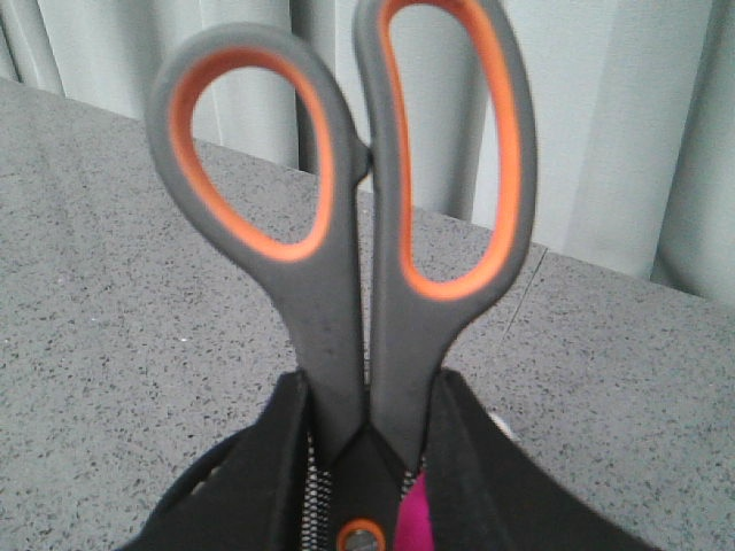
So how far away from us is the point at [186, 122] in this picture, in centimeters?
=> 11.0 centimeters.
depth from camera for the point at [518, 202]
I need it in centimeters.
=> 11.2 centimeters.
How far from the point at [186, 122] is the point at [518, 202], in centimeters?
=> 6.7 centimeters.
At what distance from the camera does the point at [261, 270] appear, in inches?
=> 4.3 inches.
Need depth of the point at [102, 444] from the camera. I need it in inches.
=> 9.9 inches.
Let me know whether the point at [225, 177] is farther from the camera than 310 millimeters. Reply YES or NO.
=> YES.
